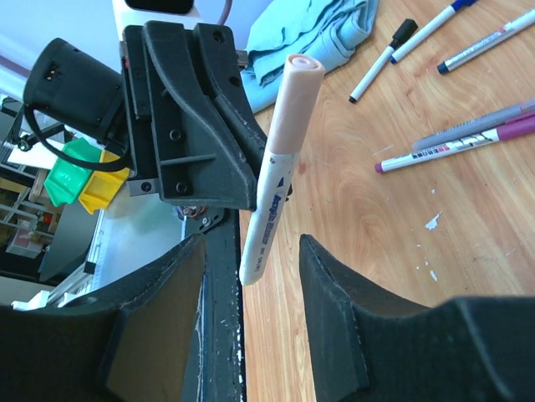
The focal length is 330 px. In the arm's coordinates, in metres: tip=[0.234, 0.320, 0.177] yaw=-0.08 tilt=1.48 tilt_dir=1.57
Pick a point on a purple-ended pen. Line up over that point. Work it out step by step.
Purple-ended pen: at (521, 127)
Where the gripper would land: (251, 242)
Offset right in the picture ≈ 0.122 m
Offset up in the picture ≈ 0.104 m
Picture right, in the arm's axes = (cos(yaw), sin(yaw)) = (cos(-0.08), sin(-0.08)) = (0.997, -0.080)
Picture up, in the arm's axes = (-sin(yaw), cos(yaw)) = (0.080, 0.997)
Move = offset right × picture right + offset up × picture up = 0.122 × (0.997, -0.080) + 0.104 × (0.080, 0.997) = (0.130, 0.094) m
New position = tip + move = (0.234, 0.320) + (0.130, 0.094) = (0.364, 0.414) m
Length of the move = √(0.130² + 0.094²) = 0.160 m
Lined up already (within 0.02 m)? 0.160 ≥ 0.02, so no
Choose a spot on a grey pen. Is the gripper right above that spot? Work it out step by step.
Grey pen: at (487, 121)
Where the gripper would land: (251, 242)
Offset right in the picture ≈ 0.107 m
Offset up in the picture ≈ 0.122 m
Picture right, in the arm's axes = (cos(yaw), sin(yaw)) = (cos(-0.08), sin(-0.08)) = (0.997, -0.080)
Picture up, in the arm's axes = (-sin(yaw), cos(yaw)) = (0.080, 0.997)
Move = offset right × picture right + offset up × picture up = 0.107 × (0.997, -0.080) + 0.122 × (0.080, 0.997) = (0.116, 0.113) m
New position = tip + move = (0.234, 0.320) + (0.116, 0.113) = (0.350, 0.433) m
Length of the move = √(0.116² + 0.113²) = 0.162 m
Lined up (within 0.02 m)? 0.162 ≥ 0.02, so no
